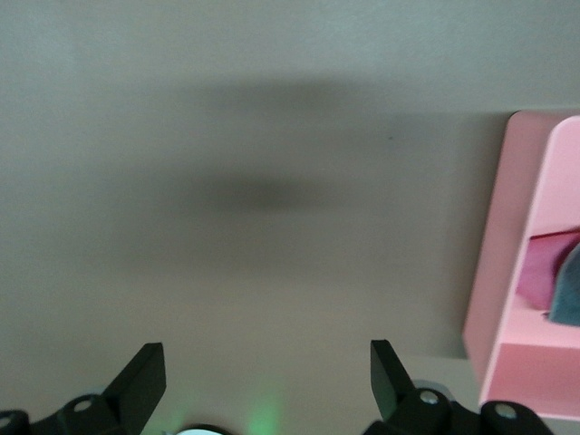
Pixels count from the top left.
Prompt: Judging from the image, how far is the surface at <312, 135> from the surface at <66, 124> in cm? Round it.
Response: 31 cm

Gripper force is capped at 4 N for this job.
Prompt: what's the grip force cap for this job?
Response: The grip force is capped at 4 N.

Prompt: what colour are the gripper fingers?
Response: Black

Prompt: Tell me the distance from the viewpoint to the cloth near <548, 276>. In cm, please. Round it.
Response: 39 cm

Prompt: The surface at <39, 312> or the bin near <507, 272>, farther from camera?
Response: The surface at <39, 312>

Prompt: Estimate, in the real 3D scene, the distance from the surface at <61, 350> to the surface at <300, 116>. In cm, please. Round it.
Response: 57 cm

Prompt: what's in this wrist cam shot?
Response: A pale grey surface with soft shadows, a pink open container holding fabric-like items on the right, and two black gripper fingers at the bottom edge.

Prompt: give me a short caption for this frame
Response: Gripper near a pink container

